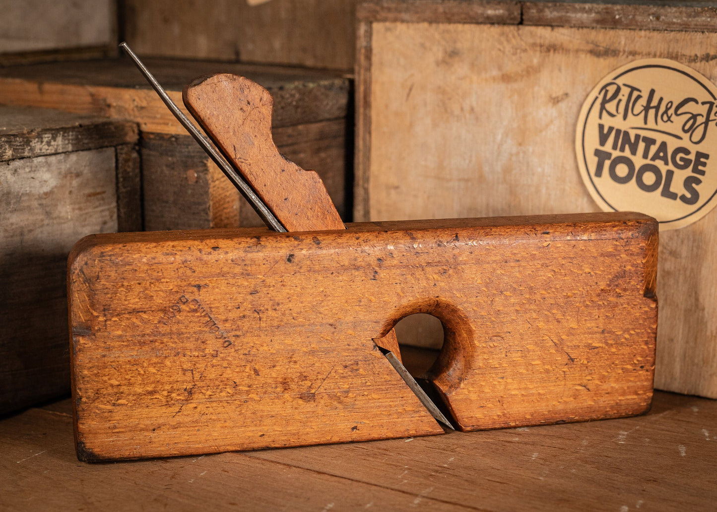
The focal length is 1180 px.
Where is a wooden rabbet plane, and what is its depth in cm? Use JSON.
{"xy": [343, 311], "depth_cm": 48.0}
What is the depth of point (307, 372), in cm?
48.2
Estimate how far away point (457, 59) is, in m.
0.578
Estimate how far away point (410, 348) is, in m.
0.614
